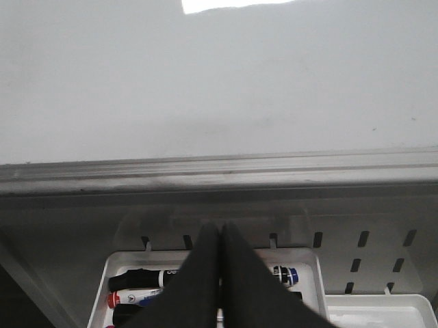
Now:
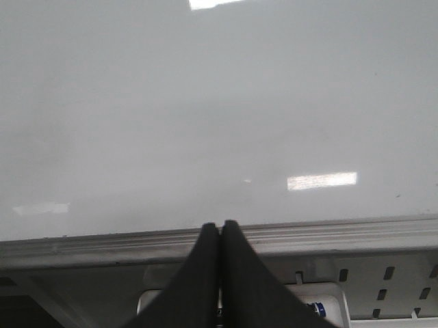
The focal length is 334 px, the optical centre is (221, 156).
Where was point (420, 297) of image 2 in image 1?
[393, 270]
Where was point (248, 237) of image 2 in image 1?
[221, 167]
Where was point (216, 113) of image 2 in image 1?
[196, 39]
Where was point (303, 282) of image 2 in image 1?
[277, 247]
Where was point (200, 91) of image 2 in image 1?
[180, 15]
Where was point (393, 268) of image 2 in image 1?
[367, 233]
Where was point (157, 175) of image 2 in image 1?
[131, 102]
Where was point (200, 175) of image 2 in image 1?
[176, 102]
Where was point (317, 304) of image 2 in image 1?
[290, 269]
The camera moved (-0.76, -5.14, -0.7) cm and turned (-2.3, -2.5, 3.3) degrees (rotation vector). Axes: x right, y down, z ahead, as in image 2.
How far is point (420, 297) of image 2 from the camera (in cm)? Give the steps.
In image 1: (393, 270)
Lens distortion: small
Corrected for the turn = (393, 270) rotated by (2.3, 2.5, -3.3) degrees = (416, 247)
Shift in y = 247 - 297 = -50 px
Pixels from centre = 247 - 156 = 91 px
Depth = (focal length * move down - pixels from centre * move ahead) / shift = (334 * (-5.14) - 91 * (-0.7)) / (-50) = (-1716.76 - (-63.7)) / (-50) = -1653.06 / (-50) = 33.1 cm
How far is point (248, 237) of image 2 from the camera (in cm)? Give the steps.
In image 1: (221, 167)
Lens distortion: small
Corrected for the turn = (221, 167) rotated by (2.3, 2.5, -3.3) degrees = (236, 153)
Shift in y = 153 - 237 = -84 px
Pixels from centre = 153 - 156 = -3 px
Depth = (focal length * move down - pixels from centre * move ahead) / shift = (334 * (-5.14) - (-3) * (-0.7)) / (-84) = (-1716.76 - 2.1) / (-84) = -1718.86 / (-84) = 20.5 cm
